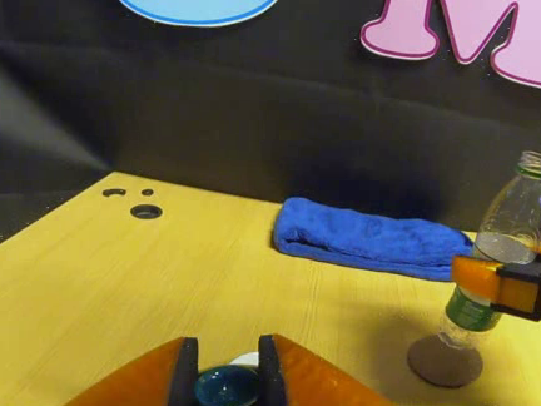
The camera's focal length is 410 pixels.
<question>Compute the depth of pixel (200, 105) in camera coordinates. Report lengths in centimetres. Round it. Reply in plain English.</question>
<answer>The range from the camera to pixel (200, 105) is 66cm.</answer>
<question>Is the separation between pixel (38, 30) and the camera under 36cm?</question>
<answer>no</answer>
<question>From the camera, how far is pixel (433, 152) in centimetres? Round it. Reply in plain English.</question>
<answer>Pixel (433, 152) appears at a camera distance of 65cm.</answer>
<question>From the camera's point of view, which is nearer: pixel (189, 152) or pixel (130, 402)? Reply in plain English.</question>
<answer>Between pixel (130, 402) and pixel (189, 152), the nearer to the camera turns out to be pixel (130, 402).</answer>
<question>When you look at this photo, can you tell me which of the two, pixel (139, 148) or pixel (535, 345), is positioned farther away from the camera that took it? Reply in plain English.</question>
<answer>Checking pixel (139, 148) against pixel (535, 345), the farther from the camera turns out to be pixel (139, 148).</answer>
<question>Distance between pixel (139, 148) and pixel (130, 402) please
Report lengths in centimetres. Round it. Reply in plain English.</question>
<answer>Measured point to point, pixel (139, 148) and pixel (130, 402) are 71cm apart.</answer>
